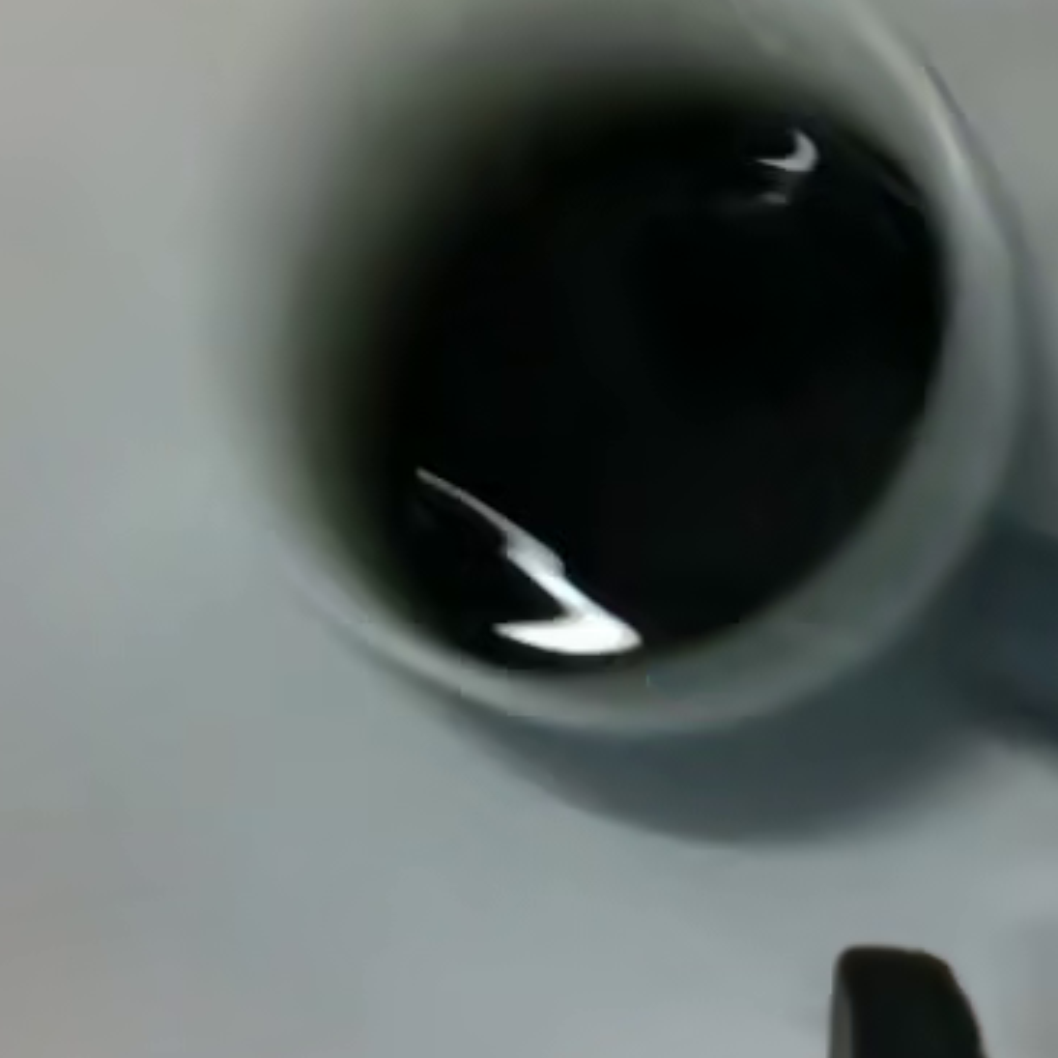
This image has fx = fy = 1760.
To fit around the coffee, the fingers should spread 9.2 centimeters.
